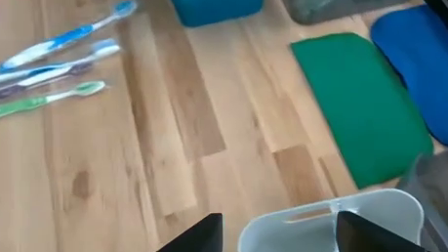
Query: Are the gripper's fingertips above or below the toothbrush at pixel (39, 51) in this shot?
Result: below
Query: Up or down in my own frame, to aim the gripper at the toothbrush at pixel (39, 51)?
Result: up
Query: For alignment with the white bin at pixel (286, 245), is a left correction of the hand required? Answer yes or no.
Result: no
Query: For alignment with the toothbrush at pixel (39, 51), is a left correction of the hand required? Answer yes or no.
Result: yes
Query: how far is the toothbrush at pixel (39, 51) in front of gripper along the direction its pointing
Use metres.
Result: 0.308
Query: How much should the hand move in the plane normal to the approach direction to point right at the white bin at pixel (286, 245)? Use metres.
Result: right 0.019; down 0.115
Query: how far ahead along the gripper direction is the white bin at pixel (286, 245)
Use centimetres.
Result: 15.5
